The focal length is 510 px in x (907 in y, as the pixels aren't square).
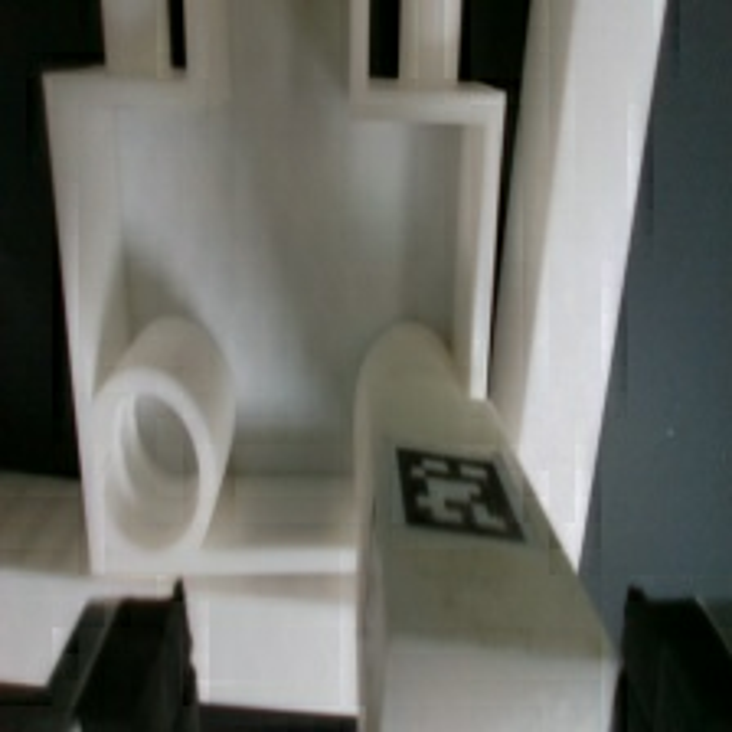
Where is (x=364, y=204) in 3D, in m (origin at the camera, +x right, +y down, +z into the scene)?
(-0.002, -0.026, 0.151)

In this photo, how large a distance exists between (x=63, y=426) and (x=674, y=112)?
0.19m

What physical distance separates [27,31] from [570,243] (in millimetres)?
144

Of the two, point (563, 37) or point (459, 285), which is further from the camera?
point (459, 285)

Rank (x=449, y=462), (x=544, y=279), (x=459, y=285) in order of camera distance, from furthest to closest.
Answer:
(x=459, y=285), (x=544, y=279), (x=449, y=462)

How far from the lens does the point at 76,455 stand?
16.1 centimetres

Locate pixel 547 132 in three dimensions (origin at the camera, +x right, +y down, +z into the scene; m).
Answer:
(0.044, -0.032, 0.128)

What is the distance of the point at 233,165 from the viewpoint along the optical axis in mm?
147

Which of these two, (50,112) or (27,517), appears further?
(27,517)

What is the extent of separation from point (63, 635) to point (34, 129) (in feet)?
0.26

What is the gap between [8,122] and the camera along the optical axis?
5.56 inches

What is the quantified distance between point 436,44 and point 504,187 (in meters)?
0.04

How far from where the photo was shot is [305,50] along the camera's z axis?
0.467 ft

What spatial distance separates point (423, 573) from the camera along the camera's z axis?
0.257ft

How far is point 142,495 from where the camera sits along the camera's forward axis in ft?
0.49

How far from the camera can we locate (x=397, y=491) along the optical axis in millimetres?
95

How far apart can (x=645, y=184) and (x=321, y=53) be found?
0.10 m

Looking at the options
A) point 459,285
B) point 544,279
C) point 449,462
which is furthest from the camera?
point 459,285

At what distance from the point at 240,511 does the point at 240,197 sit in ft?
0.17

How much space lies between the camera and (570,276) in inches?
5.02

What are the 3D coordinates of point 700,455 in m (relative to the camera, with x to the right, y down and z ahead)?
(0.109, 0.018, 0.172)

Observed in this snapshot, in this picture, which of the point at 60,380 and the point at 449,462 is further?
the point at 60,380

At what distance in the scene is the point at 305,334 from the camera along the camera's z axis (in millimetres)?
157
